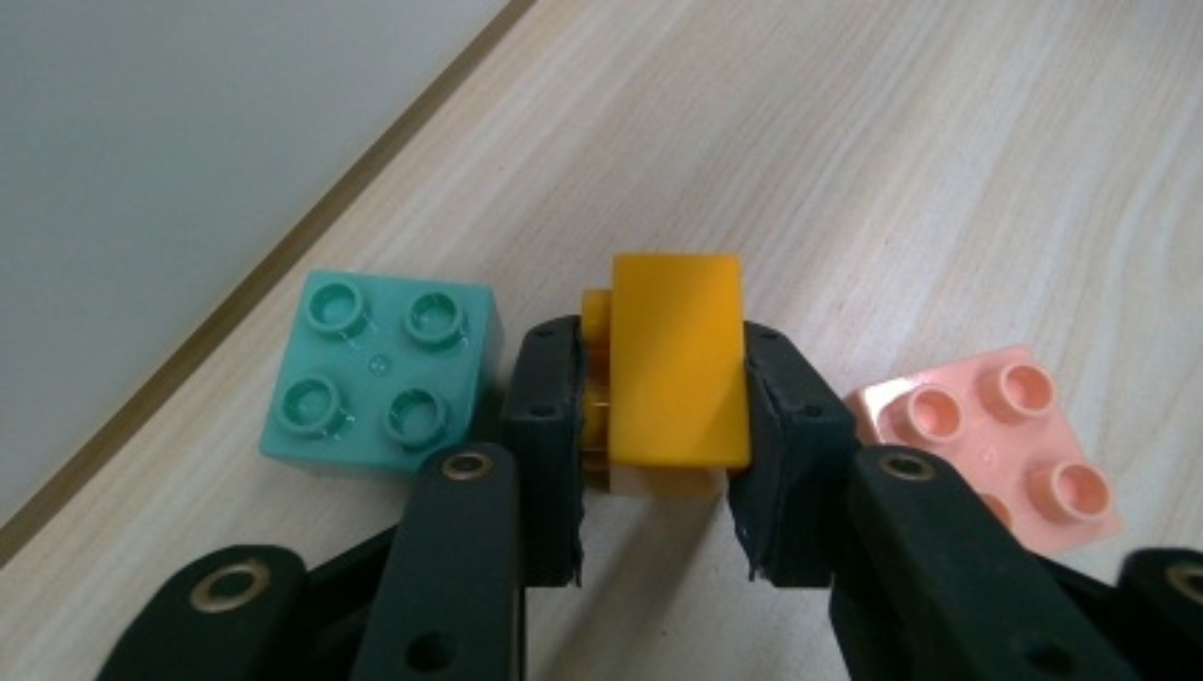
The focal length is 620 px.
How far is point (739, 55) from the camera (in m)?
0.148
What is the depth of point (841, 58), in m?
0.149
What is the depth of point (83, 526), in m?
0.104
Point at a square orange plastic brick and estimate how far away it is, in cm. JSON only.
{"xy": [971, 410], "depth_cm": 9.7}
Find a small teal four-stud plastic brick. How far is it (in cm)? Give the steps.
Pixel: (395, 344)
Edge pixels: (374, 466), (391, 280)
Apparent span = √((391 - 374)² + (466 - 280)²) = 187 px
True span ≈ 3.0 cm
Distance = focal length · true span / apparent span = 620 · 3.0 / 187 = 9.9 cm
